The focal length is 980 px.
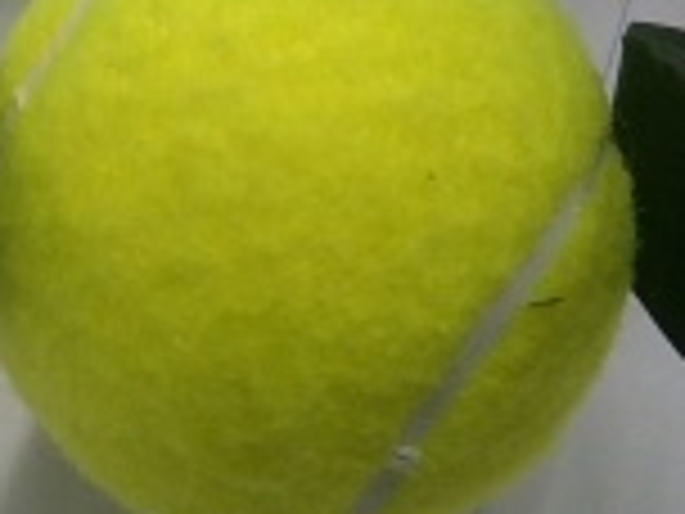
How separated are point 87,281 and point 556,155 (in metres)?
0.04

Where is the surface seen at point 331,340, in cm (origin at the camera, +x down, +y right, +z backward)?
(0.7, -0.1, -8.7)

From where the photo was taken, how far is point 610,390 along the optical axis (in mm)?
160

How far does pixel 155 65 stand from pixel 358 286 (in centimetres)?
2.7

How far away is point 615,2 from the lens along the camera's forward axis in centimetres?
19.7

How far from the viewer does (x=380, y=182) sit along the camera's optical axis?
0.09 metres

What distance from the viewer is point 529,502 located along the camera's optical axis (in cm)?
14.9

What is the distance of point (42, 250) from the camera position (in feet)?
0.30

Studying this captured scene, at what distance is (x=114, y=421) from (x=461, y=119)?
43 millimetres

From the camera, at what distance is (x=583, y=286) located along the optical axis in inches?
3.80

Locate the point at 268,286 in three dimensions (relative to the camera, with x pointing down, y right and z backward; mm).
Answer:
(2, -7, -86)

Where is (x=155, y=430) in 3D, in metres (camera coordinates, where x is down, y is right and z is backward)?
(0.016, -0.018, -0.092)

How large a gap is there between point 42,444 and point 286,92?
73 millimetres

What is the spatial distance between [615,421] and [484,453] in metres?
0.07

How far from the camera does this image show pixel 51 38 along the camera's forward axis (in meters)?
0.09

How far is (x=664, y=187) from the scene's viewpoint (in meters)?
0.10

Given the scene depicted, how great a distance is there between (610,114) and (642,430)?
0.07 meters

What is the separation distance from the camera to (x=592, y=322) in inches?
3.90
